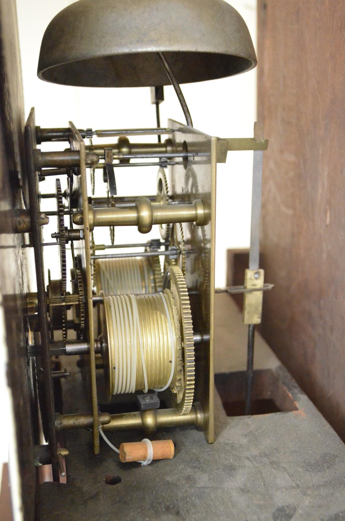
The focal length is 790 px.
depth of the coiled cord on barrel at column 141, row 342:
397 mm
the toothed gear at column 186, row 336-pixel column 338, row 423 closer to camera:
the toothed gear at column 186, row 336
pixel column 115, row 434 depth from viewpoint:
414 mm
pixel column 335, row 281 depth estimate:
452 mm
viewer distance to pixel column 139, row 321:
401 mm
